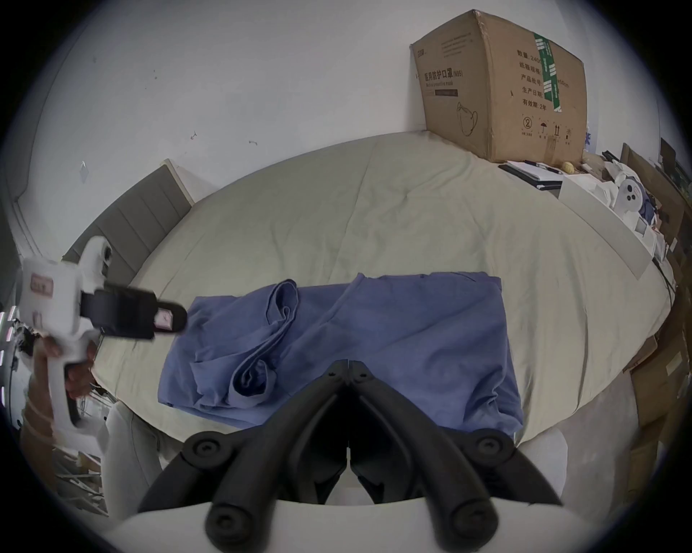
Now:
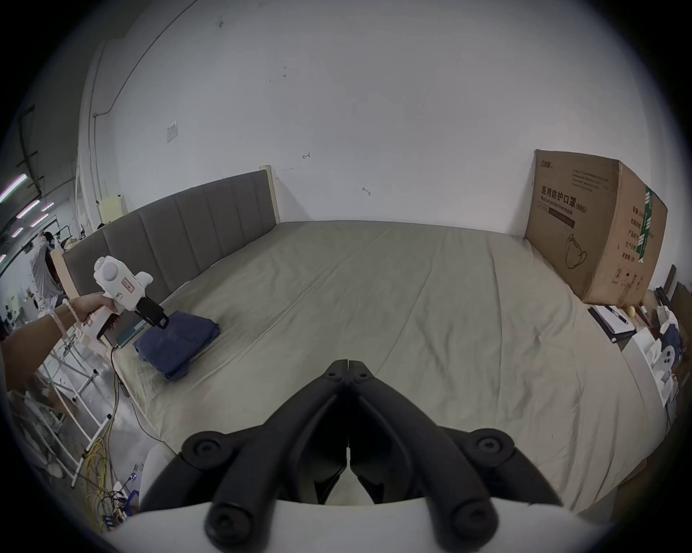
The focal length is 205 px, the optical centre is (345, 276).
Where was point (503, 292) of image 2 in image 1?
[373, 172]
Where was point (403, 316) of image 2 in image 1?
[260, 225]
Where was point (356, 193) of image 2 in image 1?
[246, 148]
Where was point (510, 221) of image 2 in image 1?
[405, 118]
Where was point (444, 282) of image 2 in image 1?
[309, 185]
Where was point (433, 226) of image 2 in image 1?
[323, 148]
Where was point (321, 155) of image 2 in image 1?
[205, 129]
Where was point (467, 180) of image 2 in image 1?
[343, 95]
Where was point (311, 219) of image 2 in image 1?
[219, 188]
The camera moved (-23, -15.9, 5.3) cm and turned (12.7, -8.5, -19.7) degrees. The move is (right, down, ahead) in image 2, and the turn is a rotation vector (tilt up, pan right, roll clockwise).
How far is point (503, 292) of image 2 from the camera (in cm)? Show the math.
Match in image 1: (373, 172)
Lens distortion: too large to triangulate
Depth by eye ≈ 47.6 cm
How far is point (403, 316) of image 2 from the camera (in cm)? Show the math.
Match in image 1: (260, 225)
Lens distortion: too large to triangulate
Depth by eye ≈ 44.9 cm
